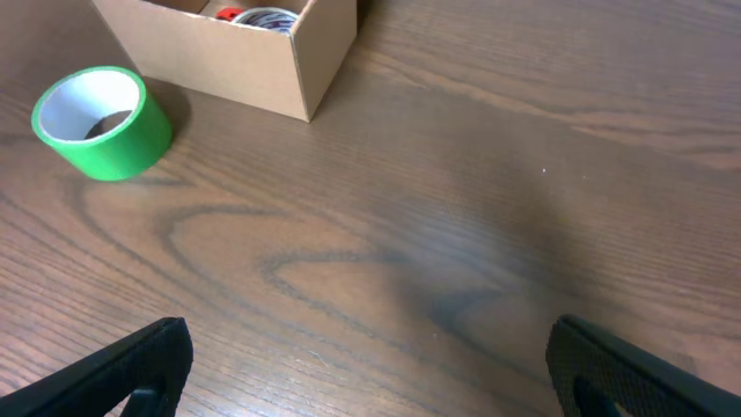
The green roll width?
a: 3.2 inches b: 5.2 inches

a

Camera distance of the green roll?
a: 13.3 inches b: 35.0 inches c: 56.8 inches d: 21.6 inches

a

